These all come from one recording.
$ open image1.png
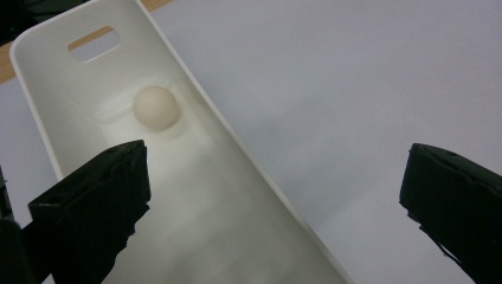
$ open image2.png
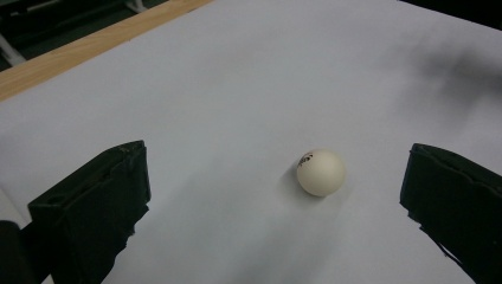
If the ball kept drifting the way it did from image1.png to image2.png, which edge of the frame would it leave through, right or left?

Right.

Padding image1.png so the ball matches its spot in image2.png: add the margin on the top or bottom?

Top.

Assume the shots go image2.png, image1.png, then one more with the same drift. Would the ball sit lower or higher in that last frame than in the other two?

Higher.

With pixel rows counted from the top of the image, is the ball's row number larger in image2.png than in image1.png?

Yes.

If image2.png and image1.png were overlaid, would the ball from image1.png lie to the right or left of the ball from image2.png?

Left.

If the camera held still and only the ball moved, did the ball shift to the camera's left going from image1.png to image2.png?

No.

